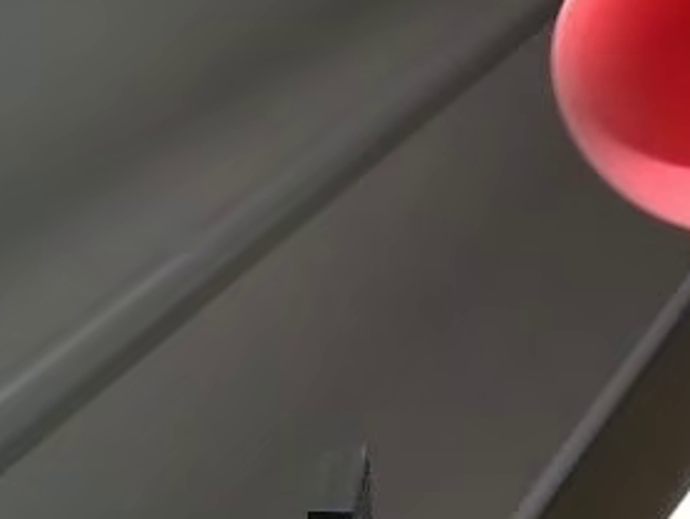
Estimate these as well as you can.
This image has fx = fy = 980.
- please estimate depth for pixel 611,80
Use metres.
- 0.205 m
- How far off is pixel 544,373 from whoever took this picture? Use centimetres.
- 111.6 cm
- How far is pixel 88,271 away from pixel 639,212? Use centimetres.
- 71.1 cm
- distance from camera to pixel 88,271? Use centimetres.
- 87.0 cm
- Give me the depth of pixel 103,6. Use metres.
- 0.908 m
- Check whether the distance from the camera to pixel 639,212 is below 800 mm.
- No
